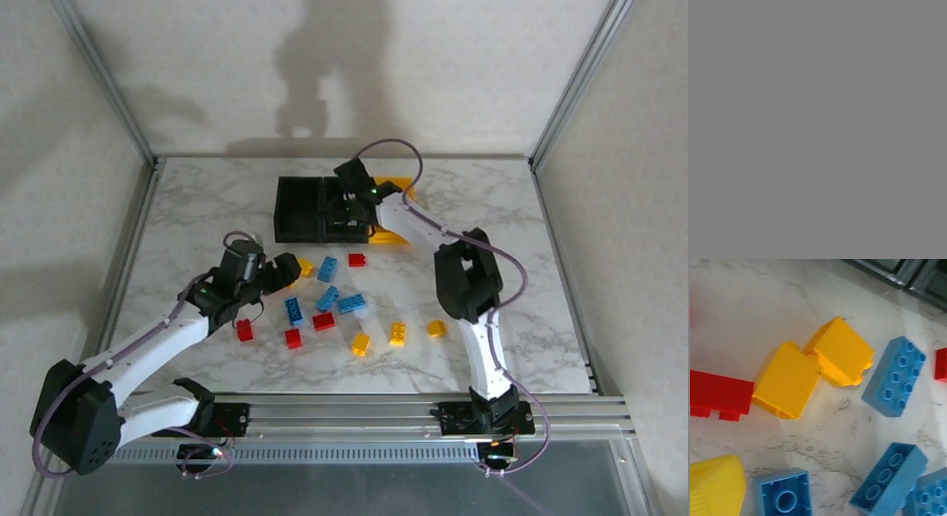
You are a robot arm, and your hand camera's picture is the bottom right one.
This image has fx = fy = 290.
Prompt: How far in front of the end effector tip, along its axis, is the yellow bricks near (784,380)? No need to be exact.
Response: 3 in

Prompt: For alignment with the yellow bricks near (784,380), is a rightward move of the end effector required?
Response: no

